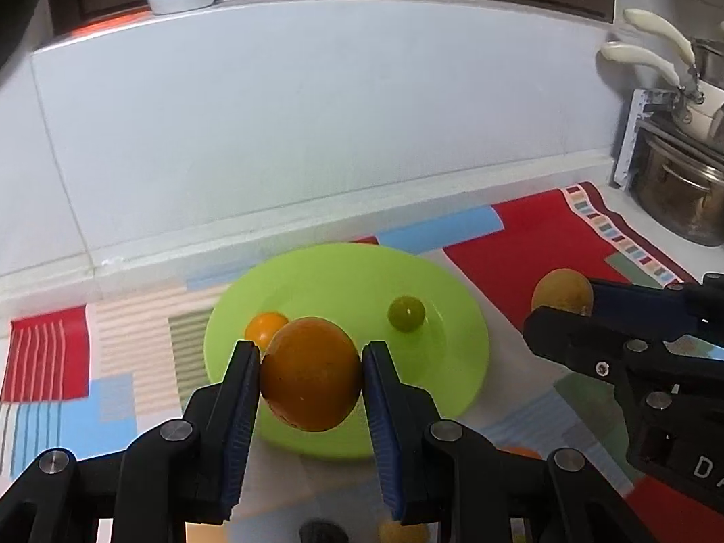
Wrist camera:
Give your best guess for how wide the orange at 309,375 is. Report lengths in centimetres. I'd say 2.9cm.
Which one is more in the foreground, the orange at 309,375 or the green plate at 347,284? Looks like the orange.
